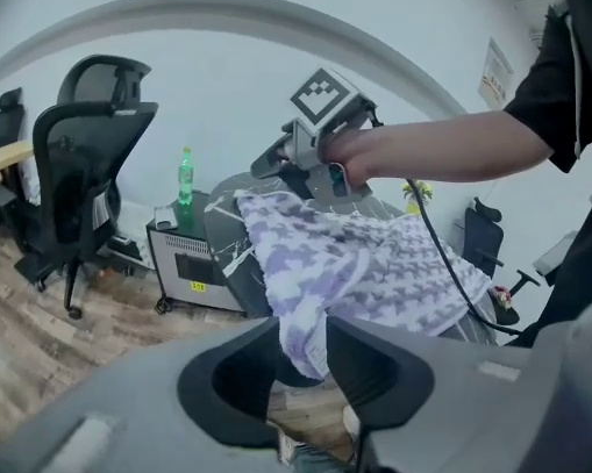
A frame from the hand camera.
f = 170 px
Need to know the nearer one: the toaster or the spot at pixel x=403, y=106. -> I can't answer that: there isn't a toaster in the photo.
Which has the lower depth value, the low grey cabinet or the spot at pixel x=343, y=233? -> The spot at pixel x=343, y=233
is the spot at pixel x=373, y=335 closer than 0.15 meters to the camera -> Yes
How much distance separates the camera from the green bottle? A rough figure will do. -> 0.63 meters
